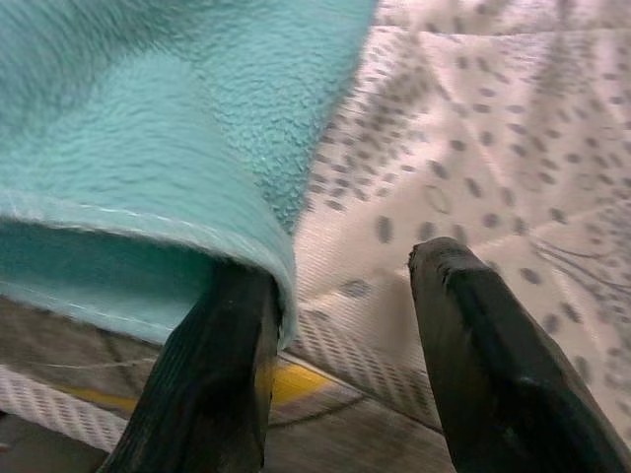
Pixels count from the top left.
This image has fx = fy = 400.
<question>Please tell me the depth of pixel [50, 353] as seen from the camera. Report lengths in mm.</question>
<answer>94 mm</answer>
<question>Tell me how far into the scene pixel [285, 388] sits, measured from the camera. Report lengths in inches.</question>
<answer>4.0 in</answer>
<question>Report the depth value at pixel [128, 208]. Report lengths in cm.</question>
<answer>7.8 cm</answer>
